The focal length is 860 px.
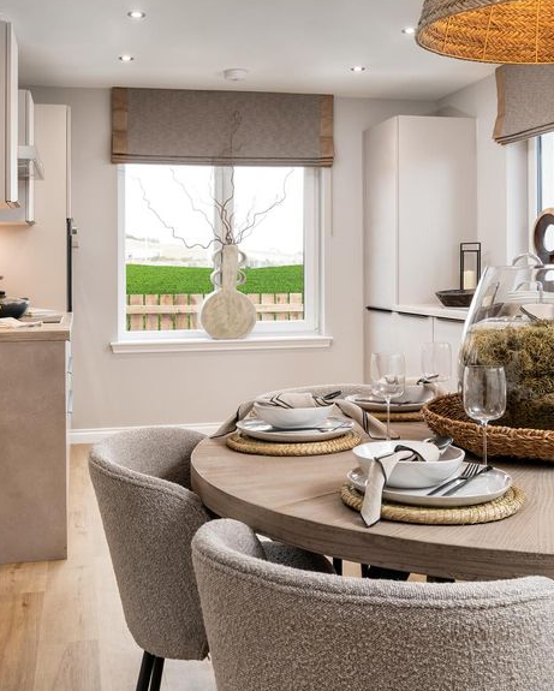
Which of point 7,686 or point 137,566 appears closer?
point 137,566

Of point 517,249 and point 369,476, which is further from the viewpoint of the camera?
point 517,249

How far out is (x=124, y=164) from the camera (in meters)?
5.69

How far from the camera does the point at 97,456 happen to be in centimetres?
170

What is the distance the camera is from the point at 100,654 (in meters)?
2.62

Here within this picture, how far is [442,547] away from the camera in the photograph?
123 centimetres

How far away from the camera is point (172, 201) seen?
19.4ft

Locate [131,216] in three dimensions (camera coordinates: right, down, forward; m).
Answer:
(-1.00, -0.89, 5.84)

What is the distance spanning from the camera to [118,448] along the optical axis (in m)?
1.86

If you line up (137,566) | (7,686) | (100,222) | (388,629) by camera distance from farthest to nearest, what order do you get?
1. (100,222)
2. (7,686)
3. (137,566)
4. (388,629)

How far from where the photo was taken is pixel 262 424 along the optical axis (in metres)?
1.96

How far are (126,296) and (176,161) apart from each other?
3.22ft

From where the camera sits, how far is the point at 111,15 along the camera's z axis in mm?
4001

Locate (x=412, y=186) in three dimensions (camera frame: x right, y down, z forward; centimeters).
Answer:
(88, -103, 550)

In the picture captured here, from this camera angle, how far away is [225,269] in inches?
234

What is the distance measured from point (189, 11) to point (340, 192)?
230 centimetres

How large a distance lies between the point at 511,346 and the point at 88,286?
14.5 feet

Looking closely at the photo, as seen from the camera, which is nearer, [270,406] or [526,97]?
[270,406]

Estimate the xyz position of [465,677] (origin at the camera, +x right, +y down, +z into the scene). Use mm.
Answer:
(212, 371, 990)

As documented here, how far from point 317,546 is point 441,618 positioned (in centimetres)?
39

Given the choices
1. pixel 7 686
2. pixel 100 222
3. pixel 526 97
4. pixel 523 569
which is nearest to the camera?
pixel 523 569

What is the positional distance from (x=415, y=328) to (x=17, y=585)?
292cm

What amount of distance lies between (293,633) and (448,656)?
18cm
